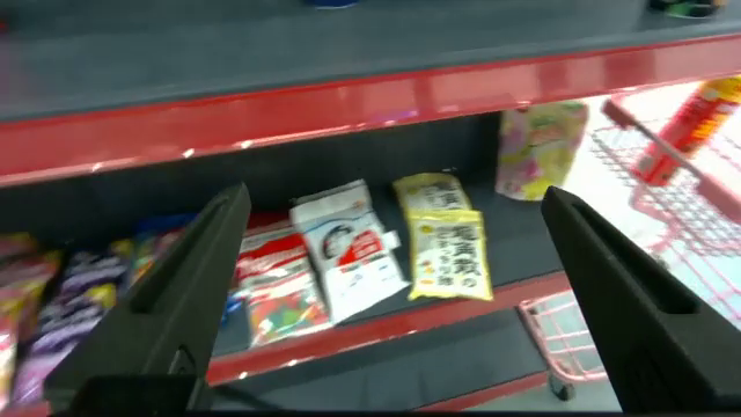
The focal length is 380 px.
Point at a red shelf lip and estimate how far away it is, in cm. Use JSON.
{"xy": [90, 143], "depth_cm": 27.0}
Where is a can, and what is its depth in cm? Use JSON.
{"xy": [711, 104], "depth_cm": 57.6}
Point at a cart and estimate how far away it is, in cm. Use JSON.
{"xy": [709, 204], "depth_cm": 54.7}
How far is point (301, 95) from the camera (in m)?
0.291
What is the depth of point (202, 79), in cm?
29.2
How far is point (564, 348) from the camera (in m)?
1.022
